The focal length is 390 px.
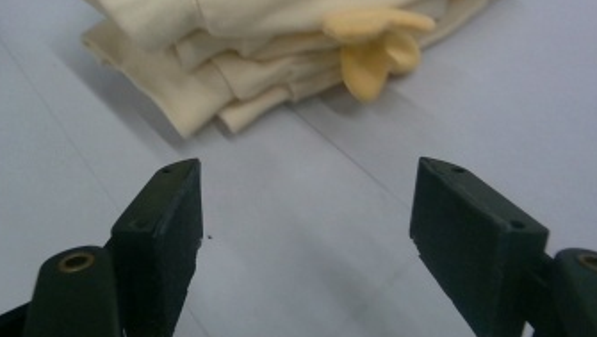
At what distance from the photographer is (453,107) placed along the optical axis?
19.1 cm

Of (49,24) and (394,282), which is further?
(49,24)

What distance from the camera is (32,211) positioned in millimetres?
168

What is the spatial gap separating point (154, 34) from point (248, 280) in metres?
0.103

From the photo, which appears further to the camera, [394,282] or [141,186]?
[141,186]

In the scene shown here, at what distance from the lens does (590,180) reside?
17.1 cm

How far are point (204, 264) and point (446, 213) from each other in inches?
4.04

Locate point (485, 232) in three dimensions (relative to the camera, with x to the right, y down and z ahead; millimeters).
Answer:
(35, 12, 76)

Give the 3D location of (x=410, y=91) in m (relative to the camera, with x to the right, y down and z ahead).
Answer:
(0.055, -0.038, 0.196)

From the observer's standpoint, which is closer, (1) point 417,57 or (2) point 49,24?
(1) point 417,57

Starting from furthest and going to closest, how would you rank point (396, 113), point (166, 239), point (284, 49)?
point (396, 113)
point (284, 49)
point (166, 239)

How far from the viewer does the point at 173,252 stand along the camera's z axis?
7.5 cm

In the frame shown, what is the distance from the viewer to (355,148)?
181mm

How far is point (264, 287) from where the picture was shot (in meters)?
0.152

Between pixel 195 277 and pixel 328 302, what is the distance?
0.054 meters

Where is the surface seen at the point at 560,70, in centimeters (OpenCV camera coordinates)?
(13.0, -4.9, 20.1)

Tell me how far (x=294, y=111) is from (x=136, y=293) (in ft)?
0.446

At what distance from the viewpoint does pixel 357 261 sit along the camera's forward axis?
15.6 cm

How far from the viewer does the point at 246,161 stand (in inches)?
7.02

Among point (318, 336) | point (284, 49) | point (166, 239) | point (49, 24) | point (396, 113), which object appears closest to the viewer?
point (166, 239)

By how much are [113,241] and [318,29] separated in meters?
0.129

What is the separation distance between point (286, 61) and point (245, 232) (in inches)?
3.07

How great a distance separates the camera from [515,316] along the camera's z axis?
2.96 inches
